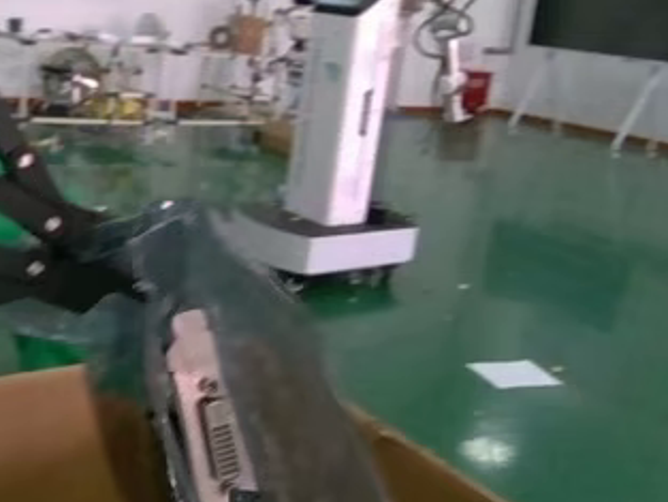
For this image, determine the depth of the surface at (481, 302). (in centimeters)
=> 346.9 cm from the camera.
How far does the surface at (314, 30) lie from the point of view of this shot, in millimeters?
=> That's 3192 mm.
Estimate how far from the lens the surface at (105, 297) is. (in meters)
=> About 0.275 m.
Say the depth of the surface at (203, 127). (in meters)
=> Close to 6.411 m.
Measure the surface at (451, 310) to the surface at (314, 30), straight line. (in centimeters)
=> Approximately 118.7 cm.
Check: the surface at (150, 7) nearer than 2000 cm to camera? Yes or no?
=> yes
